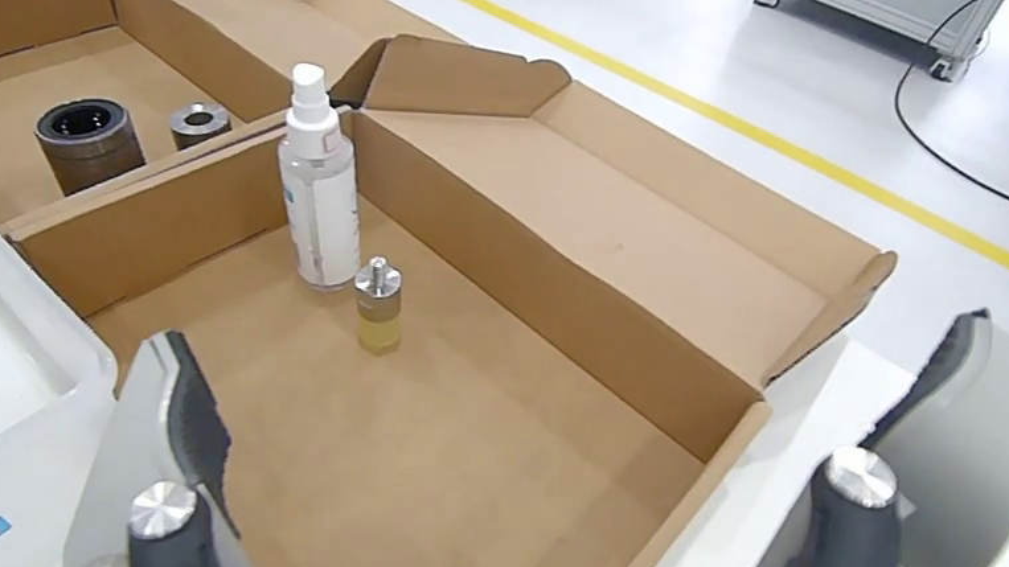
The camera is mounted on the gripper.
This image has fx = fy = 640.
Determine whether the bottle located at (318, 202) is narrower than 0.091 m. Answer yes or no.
yes
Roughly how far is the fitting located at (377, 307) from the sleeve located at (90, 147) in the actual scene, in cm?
20.1 cm
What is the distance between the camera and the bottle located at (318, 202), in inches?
14.1 in
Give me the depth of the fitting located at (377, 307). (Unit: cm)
35.6 cm
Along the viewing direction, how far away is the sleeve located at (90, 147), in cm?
36.9 cm
